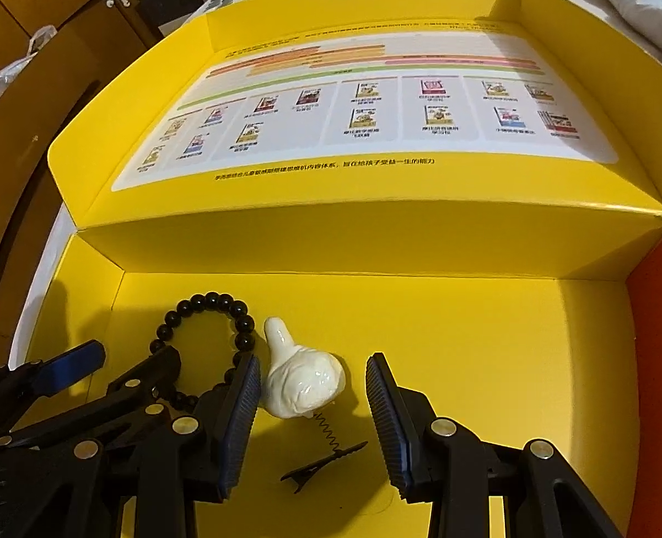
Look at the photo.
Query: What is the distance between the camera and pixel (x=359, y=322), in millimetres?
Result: 157 millimetres
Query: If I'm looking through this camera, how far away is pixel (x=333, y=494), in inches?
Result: 4.7 inches
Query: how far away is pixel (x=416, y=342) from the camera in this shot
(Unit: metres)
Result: 0.145 metres
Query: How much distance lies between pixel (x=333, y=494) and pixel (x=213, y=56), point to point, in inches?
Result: 15.2 inches
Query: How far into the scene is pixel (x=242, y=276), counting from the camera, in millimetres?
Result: 186 millimetres
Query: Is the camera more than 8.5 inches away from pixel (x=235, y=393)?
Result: no
